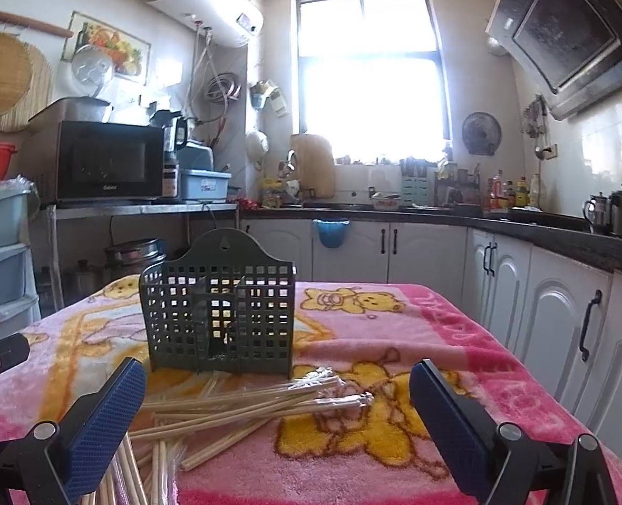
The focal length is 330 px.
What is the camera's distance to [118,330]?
1.449ft

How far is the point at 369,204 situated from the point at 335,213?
58.2cm

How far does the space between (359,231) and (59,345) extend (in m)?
1.473

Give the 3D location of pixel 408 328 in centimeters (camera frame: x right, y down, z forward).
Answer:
(16.0, 12.1, 50.2)

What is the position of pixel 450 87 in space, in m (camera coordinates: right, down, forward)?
(1.013, -1.174, 1.939)

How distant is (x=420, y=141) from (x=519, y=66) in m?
1.000

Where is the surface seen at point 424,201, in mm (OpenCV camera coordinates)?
(757, -345, 2045)

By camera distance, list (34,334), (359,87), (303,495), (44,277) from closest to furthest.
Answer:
(303,495), (34,334), (44,277), (359,87)

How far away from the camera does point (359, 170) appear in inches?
86.80

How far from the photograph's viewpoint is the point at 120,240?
54.85 inches

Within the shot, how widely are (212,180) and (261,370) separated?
1.466 meters

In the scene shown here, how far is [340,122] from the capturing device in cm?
227.7

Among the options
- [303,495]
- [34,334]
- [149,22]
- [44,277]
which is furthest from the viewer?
[149,22]

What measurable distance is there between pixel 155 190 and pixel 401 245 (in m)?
1.182

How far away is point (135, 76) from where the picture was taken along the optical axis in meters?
1.370

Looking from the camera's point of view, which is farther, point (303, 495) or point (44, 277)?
point (44, 277)

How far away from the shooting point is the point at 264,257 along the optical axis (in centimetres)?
40.2

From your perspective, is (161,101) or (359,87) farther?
(359,87)

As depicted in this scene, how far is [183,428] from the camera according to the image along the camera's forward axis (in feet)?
0.733

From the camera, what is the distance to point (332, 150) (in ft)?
7.345

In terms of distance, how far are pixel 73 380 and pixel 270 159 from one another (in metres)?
2.187

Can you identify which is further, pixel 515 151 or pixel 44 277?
pixel 515 151

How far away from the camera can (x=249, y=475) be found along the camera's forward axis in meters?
0.192
